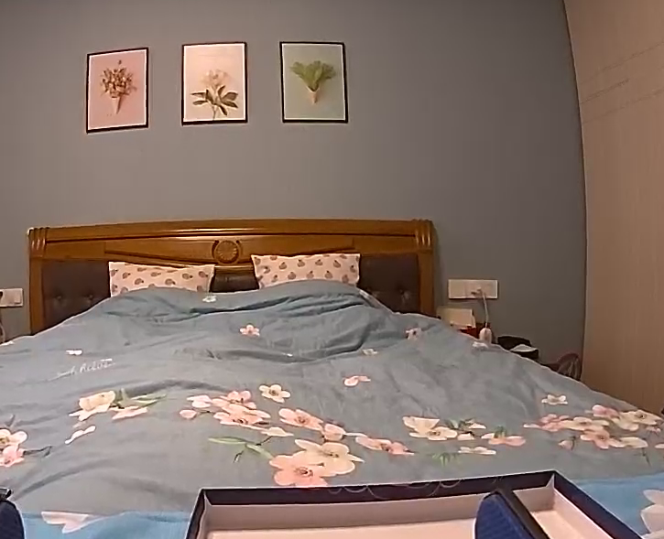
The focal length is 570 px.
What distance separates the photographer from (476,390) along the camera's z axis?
48.04 inches

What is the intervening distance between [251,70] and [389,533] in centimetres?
240.1

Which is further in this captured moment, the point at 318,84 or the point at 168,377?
the point at 318,84

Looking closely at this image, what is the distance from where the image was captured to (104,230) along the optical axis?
2.347m

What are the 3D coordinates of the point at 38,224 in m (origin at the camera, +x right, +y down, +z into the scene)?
(-1.345, -0.238, 2.360)

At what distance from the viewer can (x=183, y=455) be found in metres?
0.648

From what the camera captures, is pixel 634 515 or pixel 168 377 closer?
pixel 634 515

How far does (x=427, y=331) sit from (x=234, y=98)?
135.4 centimetres

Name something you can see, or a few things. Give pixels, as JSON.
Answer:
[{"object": "bed", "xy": [243, 408]}]

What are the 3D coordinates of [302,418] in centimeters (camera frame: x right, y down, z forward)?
(-4.8, 25.4, 94.1)

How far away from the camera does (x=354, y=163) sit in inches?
100.23

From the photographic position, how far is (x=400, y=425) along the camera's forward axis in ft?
3.294

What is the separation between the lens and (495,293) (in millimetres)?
2649

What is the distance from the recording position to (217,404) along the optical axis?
0.886 m

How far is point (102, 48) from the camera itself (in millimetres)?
2388

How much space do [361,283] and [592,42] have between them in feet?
5.729

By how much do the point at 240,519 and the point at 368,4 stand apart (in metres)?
2.636

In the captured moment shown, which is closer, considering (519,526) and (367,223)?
(519,526)
